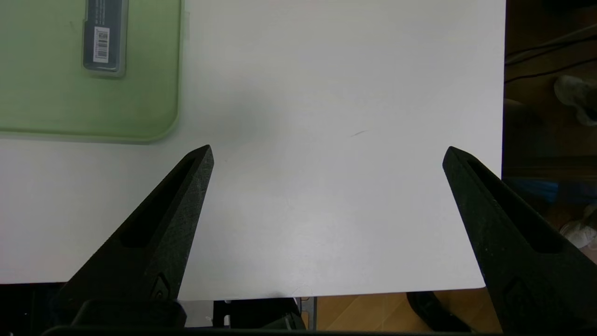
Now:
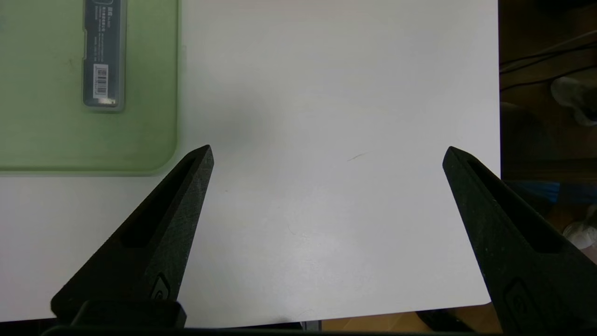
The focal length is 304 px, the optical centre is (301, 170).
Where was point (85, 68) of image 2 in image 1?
[86, 30]
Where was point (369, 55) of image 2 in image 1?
[374, 33]
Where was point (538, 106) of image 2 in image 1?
[541, 104]
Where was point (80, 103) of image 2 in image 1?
[80, 66]
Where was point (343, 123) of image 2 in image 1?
[346, 100]
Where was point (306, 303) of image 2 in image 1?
[302, 279]
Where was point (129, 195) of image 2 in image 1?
[128, 163]
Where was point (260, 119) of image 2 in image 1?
[262, 92]
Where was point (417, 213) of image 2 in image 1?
[416, 194]
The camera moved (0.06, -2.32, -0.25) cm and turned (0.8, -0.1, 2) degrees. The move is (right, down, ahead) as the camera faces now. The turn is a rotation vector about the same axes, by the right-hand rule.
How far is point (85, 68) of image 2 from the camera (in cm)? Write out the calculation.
Same point in image 1: (86, 30)
Lens distortion: small
With the camera's turn undone = (86, 30) rotated by (-0.8, 0.1, -2) degrees = (83, 43)
Disparity in y = 43 - 68 = -25 px
Pixels from centre = 43 - 170 = -127 px
Depth = (focal length · move down - pixels from centre · move ahead) / disparity = (304 · (-2.32) - (-127) · (-0.25)) / (-25) = (-705.28 - 31.75) / (-25) = -737.03 / (-25) = 29.5 cm
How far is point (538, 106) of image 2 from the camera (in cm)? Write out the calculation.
Same point in image 1: (541, 104)
Lens distortion: small
With the camera's turn undone = (541, 104) rotated by (-0.8, 0.1, -2) degrees = (539, 100)
Disparity in y = 100 - 106 = -6 px, too small to triangulate
Depth by eye ≈ 131.0 cm
